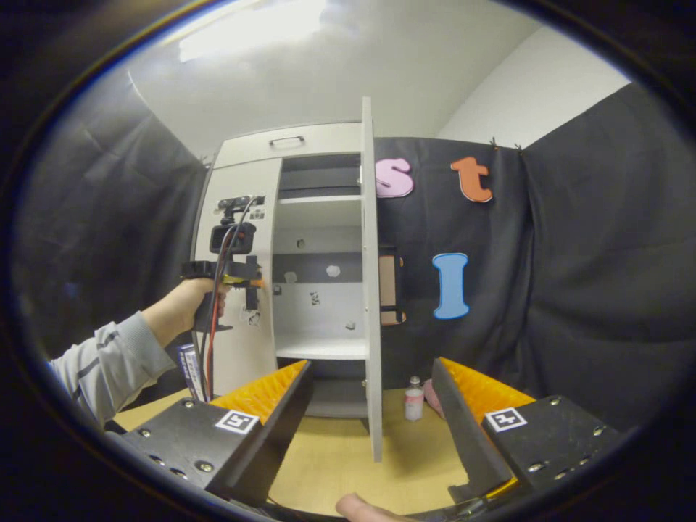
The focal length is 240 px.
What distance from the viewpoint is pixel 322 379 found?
829 millimetres

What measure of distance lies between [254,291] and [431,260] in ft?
2.328

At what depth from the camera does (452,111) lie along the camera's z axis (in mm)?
1902

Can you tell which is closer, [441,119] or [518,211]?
[518,211]

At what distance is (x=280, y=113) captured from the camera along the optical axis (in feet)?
6.392

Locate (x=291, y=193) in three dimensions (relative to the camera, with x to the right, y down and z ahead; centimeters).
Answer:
(-24.5, -32.7, 93.6)

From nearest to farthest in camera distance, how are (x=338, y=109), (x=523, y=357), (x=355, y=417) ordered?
(x=355, y=417) → (x=523, y=357) → (x=338, y=109)

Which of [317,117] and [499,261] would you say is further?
[317,117]

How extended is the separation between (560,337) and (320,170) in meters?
1.281

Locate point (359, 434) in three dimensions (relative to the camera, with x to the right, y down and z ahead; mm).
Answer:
(16, 632, 548)

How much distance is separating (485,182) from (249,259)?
3.611 ft

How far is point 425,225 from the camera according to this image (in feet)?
3.127

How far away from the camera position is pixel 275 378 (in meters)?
0.129

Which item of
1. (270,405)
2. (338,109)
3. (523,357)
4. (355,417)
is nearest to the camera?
(270,405)

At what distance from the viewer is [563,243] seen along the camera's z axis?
66.3cm

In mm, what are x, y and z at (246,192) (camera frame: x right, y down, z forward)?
(-296, -222, 596)

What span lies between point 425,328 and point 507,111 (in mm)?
1734

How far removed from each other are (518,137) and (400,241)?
117.1cm

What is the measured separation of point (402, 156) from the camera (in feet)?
3.334

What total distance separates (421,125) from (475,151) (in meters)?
1.758

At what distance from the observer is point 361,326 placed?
849 millimetres

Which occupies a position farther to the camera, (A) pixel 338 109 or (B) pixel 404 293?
(A) pixel 338 109

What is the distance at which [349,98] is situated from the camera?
1.818 m
